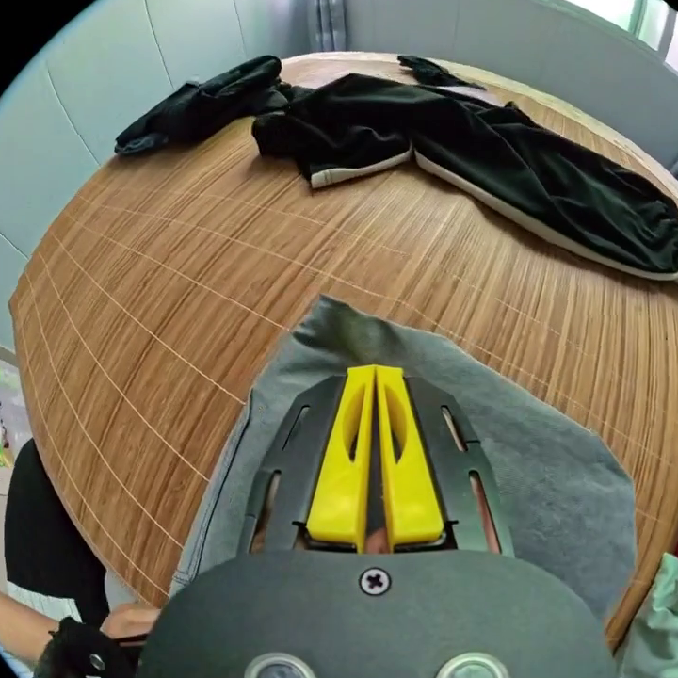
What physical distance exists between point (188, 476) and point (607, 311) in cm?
44.1

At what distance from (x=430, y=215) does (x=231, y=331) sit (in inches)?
9.11

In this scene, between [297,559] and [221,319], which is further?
[221,319]

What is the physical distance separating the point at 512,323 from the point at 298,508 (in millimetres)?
222

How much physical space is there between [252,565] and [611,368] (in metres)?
0.31

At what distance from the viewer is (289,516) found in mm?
58

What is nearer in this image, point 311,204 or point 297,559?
point 297,559

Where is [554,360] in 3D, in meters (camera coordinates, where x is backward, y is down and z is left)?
(-0.178, 0.012, -0.186)

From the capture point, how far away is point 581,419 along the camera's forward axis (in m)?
0.15

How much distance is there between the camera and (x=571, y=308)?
7.77 inches

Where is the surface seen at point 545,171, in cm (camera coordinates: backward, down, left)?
(-25.3, -24.7, -26.7)

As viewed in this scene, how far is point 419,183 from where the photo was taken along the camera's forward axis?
288mm

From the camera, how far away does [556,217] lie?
217mm

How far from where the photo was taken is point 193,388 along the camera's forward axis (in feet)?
0.68

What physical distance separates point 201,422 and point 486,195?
365 millimetres

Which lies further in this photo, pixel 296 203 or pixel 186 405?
pixel 296 203

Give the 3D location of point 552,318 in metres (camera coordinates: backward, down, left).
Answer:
(-0.195, -0.027, -0.197)

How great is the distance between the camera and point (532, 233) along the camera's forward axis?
9.51 inches

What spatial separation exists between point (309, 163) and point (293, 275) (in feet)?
0.60

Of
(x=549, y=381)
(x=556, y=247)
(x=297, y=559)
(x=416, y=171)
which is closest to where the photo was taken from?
(x=297, y=559)

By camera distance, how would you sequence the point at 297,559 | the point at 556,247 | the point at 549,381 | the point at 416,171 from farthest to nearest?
1. the point at 416,171
2. the point at 556,247
3. the point at 549,381
4. the point at 297,559

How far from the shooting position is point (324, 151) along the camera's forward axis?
30.3cm

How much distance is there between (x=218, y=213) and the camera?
307 millimetres
